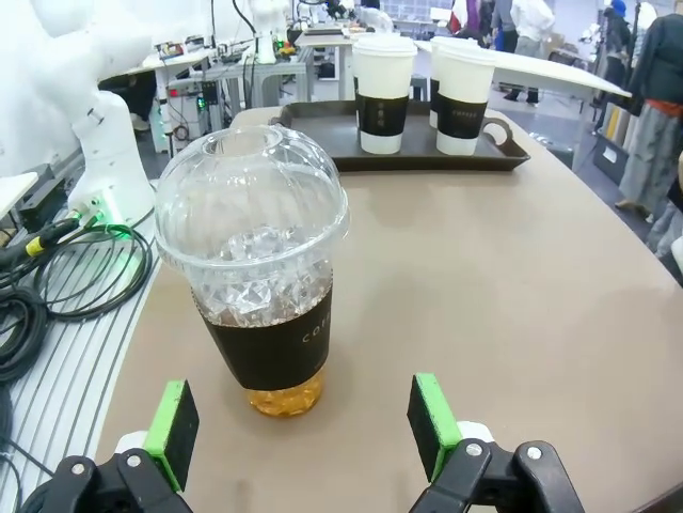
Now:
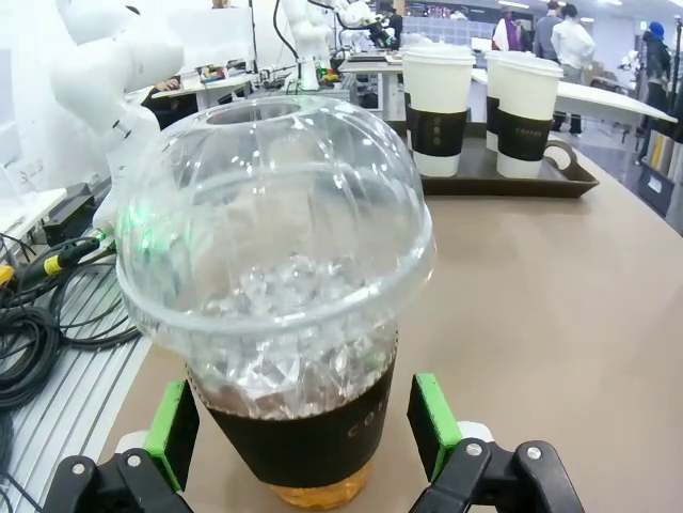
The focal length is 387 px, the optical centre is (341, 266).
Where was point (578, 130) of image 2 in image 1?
[536, 100]
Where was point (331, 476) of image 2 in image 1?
[293, 379]
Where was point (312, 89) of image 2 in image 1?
[268, 62]
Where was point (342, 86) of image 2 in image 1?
[298, 58]
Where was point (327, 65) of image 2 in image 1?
[283, 38]
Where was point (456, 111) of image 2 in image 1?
[398, 97]
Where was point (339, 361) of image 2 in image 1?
[295, 291]
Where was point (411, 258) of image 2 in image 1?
[334, 224]
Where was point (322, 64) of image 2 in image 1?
[279, 37]
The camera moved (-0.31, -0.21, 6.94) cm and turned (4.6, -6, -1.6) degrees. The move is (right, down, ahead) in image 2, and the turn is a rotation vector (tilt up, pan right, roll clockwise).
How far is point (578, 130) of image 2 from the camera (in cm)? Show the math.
Match in image 1: (536, 100)
Lens distortion: too large to triangulate
Estimated depth ≈ 403.5 cm
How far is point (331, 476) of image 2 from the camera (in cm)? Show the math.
Match in image 1: (293, 379)
Lens distortion: too large to triangulate
Estimated depth ≈ 13.5 cm
